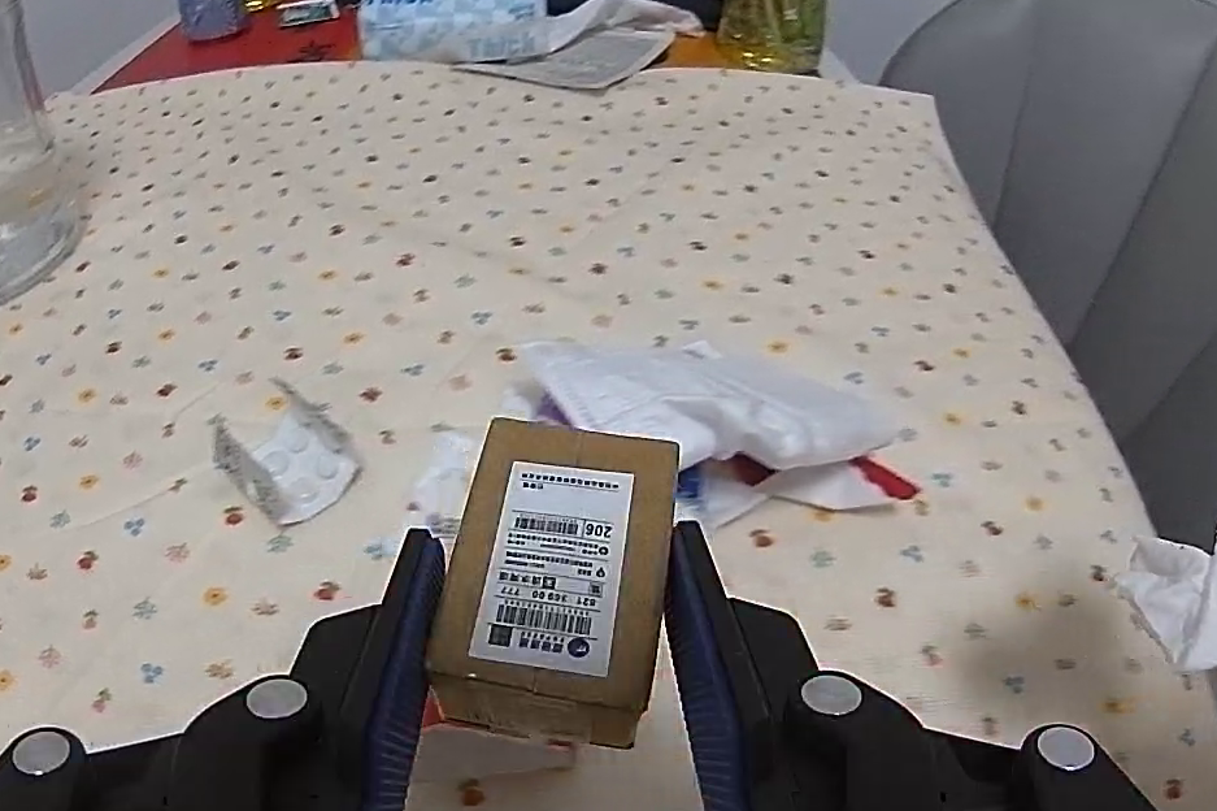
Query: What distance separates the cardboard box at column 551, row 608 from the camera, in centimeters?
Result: approximately 10.9 centimeters
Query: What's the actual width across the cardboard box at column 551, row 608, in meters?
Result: approximately 0.031 meters
